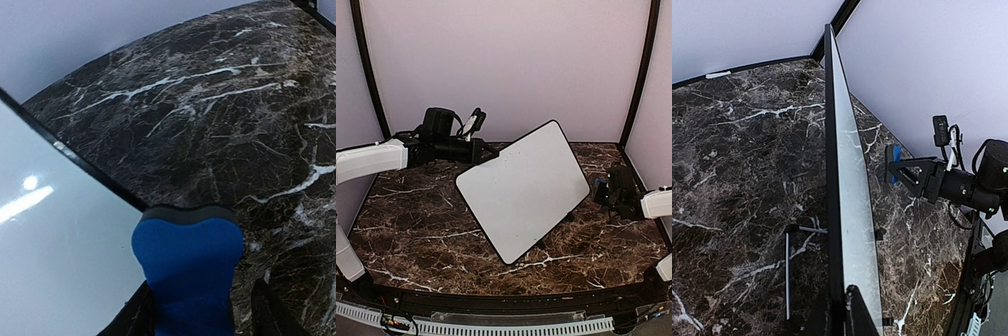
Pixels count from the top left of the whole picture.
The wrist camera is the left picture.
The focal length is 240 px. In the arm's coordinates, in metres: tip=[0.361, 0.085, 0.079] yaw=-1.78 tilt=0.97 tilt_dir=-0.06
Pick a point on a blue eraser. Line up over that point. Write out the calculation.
Blue eraser: pixel (188, 262)
Spot straight below the gripper: (204, 290)
Offset right in the picture ≈ 0.001 m
Offset up in the picture ≈ 0.009 m
Picture right, in the arm's axes = (cos(yaw), sin(yaw)) = (cos(-1.78), sin(-1.78)) = (-0.208, -0.978)
Picture up, in the arm's axes = (-sin(yaw), cos(yaw)) = (0.978, -0.208)
Move = offset right × picture right + offset up × picture up = 0.001 × (-0.208, -0.978) + 0.009 × (0.978, -0.208) = (0.009, -0.003) m
Target = tip + move = (0.361, 0.085) + (0.009, -0.003) = (0.370, 0.082) m
Distance to move = √(0.009² + (-0.003)²) = 0.009 m
Lined up already (within 0.02 m)? 0.009 < 0.02, so yes
